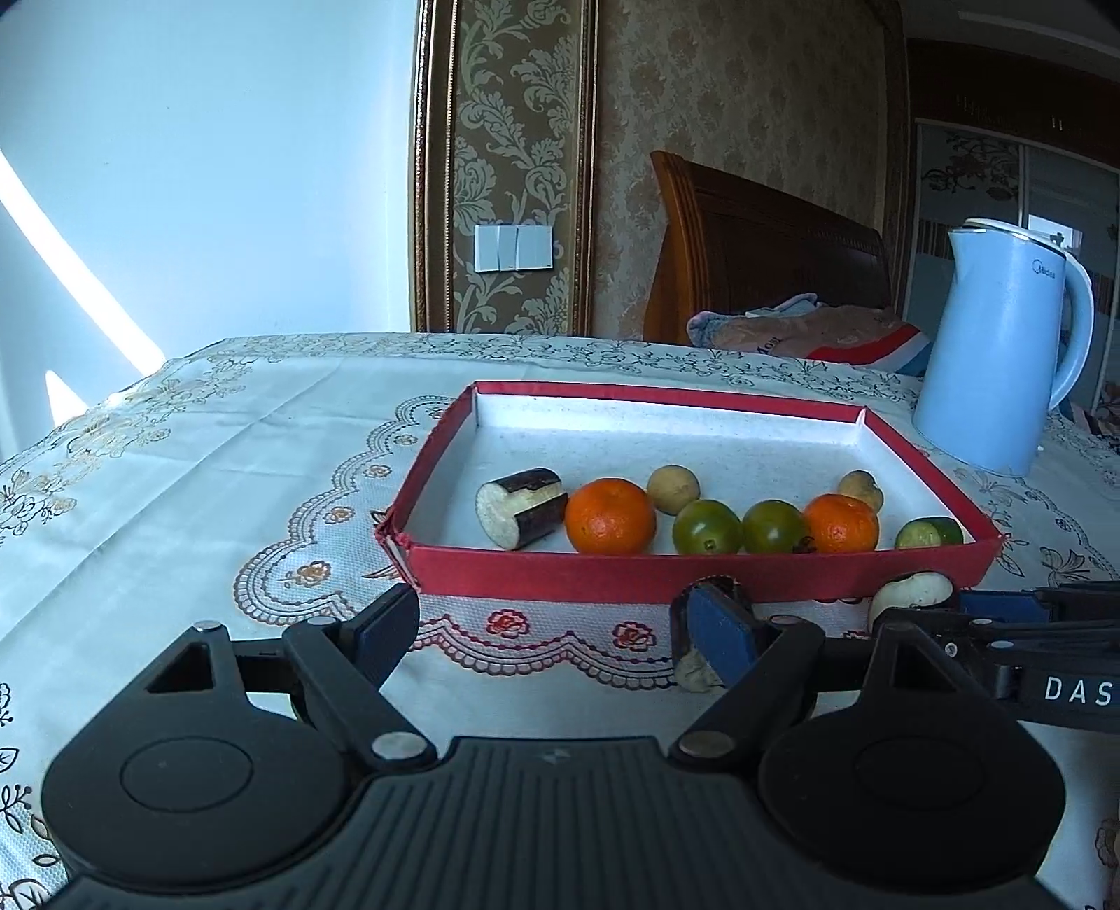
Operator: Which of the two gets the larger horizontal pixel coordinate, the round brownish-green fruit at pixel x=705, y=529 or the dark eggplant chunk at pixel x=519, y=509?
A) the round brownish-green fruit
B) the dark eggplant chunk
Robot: A
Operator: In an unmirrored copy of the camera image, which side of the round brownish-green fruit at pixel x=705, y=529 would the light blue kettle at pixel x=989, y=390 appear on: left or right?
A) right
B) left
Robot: A
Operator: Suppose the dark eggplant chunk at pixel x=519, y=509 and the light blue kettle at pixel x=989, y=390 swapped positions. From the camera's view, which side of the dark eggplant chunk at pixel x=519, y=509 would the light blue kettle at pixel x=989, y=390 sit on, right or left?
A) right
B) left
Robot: B
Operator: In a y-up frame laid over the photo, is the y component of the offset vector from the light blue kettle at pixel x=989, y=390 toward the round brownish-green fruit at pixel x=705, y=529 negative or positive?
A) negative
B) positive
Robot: A
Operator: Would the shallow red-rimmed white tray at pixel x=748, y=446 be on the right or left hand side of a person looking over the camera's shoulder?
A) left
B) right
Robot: B
